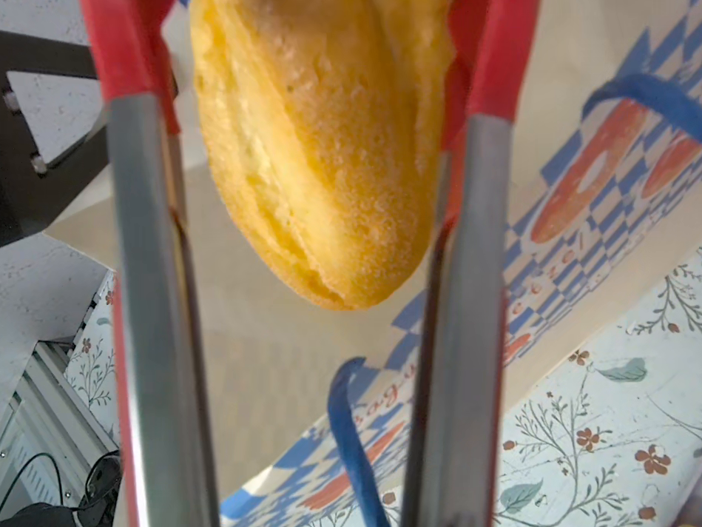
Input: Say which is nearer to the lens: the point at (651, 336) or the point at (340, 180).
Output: The point at (340, 180)
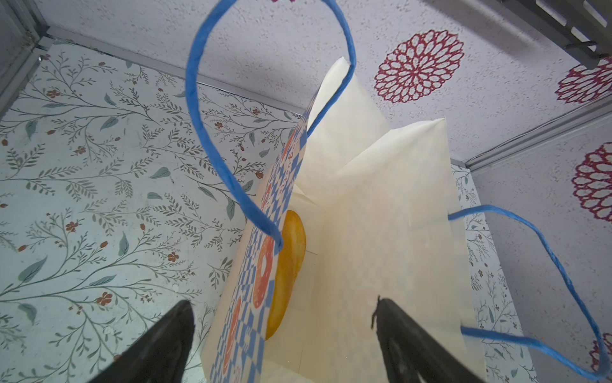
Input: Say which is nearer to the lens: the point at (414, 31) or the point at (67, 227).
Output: The point at (67, 227)
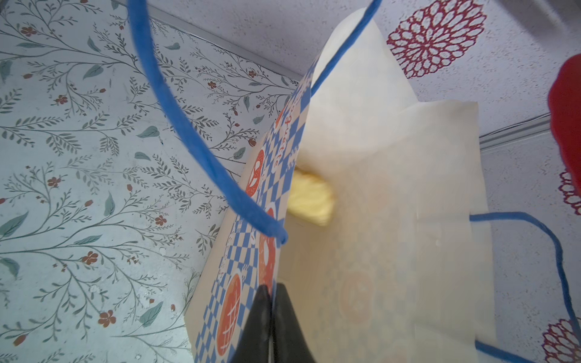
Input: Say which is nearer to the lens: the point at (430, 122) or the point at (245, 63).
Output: The point at (430, 122)
